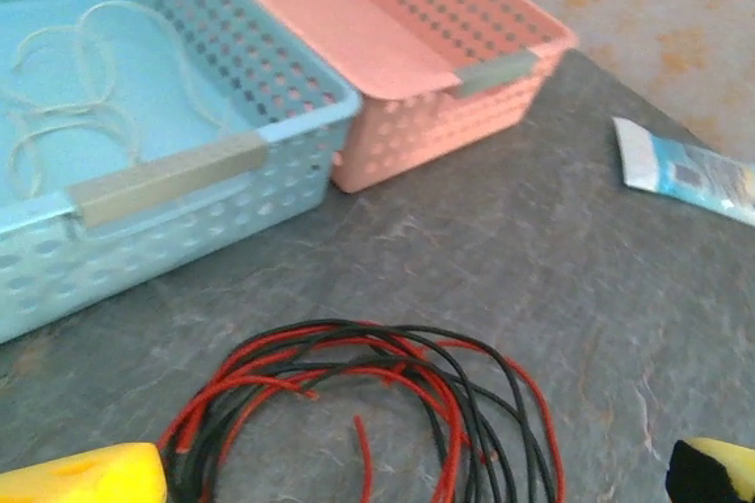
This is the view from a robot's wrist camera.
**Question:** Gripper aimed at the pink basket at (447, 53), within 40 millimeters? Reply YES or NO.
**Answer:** NO

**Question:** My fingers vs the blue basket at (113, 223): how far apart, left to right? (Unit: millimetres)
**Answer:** left by 123 millimeters

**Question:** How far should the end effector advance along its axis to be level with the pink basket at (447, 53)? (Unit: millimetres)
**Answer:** 435 millimeters

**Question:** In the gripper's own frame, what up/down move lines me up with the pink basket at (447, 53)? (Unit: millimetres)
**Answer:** up by 52 millimeters

